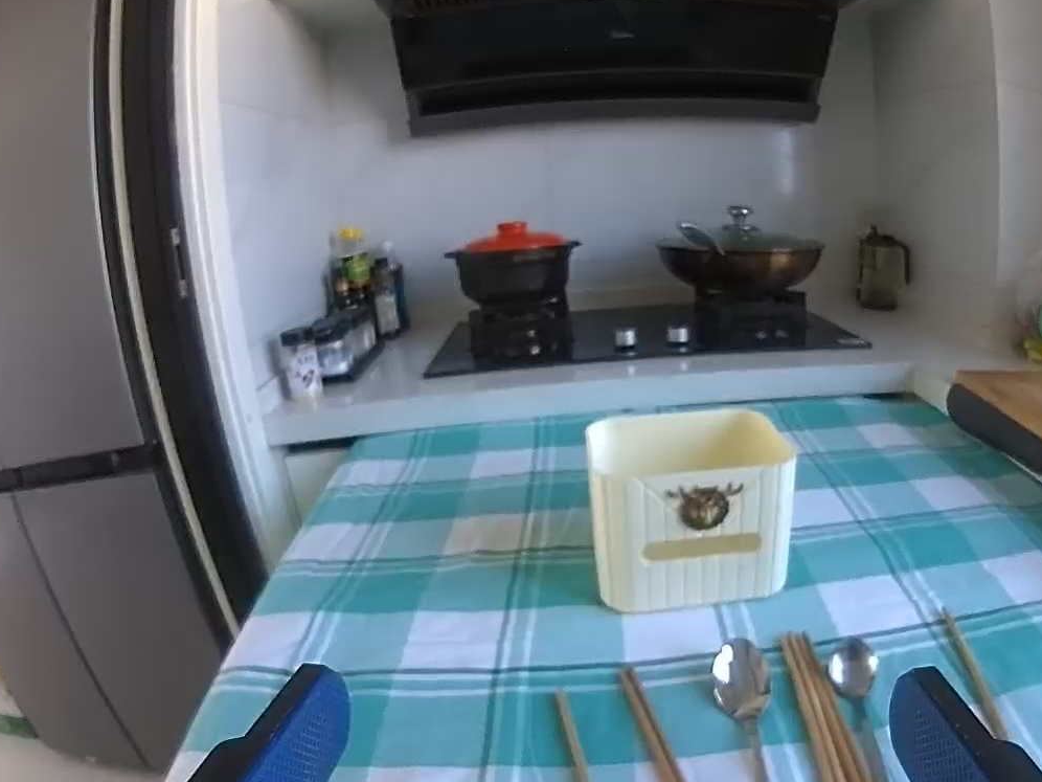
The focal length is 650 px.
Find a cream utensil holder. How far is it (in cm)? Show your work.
Position in the image: (694, 495)
Edges: (593, 517), (792, 502)
Apparent size = √((792 − 593)² + (517 − 502)²) = 200 px
True size ≈ 15.6 cm
Depth = focal length × true size ÷ apparent size = 650 × 15.6 ÷ 200 = 50.7 cm
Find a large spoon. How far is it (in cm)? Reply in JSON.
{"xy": [740, 665], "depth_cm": 43.2}
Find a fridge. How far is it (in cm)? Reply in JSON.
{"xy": [84, 561], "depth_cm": 88.5}
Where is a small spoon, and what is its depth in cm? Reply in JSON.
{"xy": [851, 665], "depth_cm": 42.4}
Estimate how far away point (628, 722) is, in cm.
41.7
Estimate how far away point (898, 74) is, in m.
1.125
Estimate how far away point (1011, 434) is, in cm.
70.1
